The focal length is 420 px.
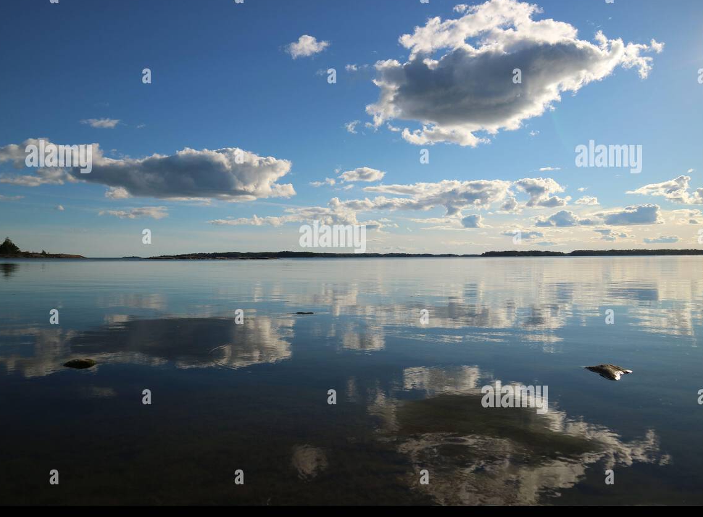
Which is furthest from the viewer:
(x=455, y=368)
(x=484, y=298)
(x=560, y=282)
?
(x=560, y=282)

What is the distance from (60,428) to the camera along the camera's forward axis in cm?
1032

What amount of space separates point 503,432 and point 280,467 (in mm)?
5810

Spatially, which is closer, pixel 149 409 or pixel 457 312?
pixel 149 409

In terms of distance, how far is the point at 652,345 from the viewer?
68.2ft

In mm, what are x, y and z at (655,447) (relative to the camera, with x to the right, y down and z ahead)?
(7128, 4468, 10199)

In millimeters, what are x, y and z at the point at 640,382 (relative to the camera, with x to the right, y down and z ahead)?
(10166, 4391, 15314)

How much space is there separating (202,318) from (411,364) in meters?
16.2

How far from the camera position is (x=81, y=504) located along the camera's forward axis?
286 inches

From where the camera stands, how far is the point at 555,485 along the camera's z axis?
8.38 m

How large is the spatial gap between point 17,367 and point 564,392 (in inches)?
780

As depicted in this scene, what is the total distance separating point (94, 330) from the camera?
75.5ft

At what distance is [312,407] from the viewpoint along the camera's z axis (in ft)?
40.1

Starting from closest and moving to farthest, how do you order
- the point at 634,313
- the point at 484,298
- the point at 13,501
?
the point at 13,501 < the point at 634,313 < the point at 484,298

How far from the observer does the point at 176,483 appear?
7.95 m

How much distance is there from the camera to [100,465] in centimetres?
855

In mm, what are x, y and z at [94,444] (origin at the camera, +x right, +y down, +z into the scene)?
(-6002, 4348, 9507)

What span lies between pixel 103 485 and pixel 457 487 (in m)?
6.80

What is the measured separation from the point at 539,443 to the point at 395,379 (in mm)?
5745

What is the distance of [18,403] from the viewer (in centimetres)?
1204

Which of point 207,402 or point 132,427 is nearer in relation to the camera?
point 132,427

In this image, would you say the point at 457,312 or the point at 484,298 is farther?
the point at 484,298
